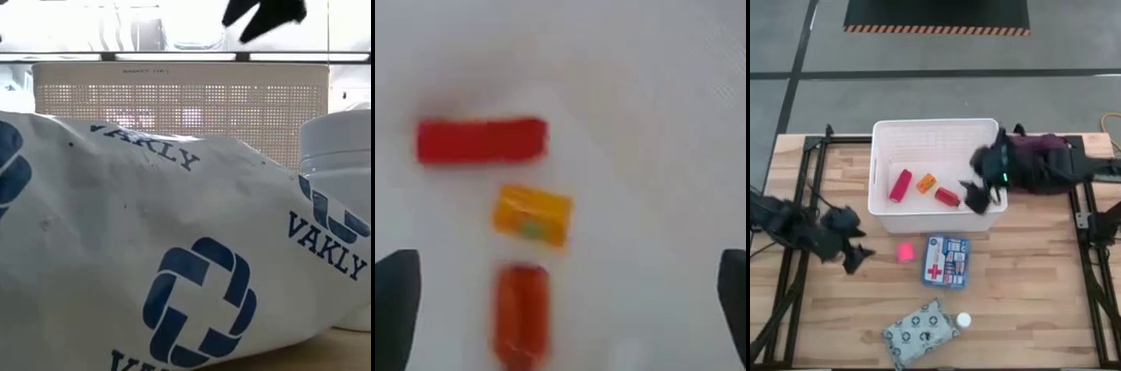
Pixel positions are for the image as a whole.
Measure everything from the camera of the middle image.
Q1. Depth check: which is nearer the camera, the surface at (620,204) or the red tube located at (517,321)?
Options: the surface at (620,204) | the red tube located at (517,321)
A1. the red tube located at (517,321)

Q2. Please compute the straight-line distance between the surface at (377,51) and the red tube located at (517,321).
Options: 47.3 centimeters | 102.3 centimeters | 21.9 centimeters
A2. 21.9 centimeters

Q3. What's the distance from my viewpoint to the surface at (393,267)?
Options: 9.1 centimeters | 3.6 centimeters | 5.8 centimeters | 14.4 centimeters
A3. 9.1 centimeters

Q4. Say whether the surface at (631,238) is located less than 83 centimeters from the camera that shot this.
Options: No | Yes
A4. Yes

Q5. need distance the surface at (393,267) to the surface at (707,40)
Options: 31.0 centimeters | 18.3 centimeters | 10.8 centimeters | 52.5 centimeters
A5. 31.0 centimeters

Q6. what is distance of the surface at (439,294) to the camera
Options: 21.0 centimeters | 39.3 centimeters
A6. 39.3 centimeters

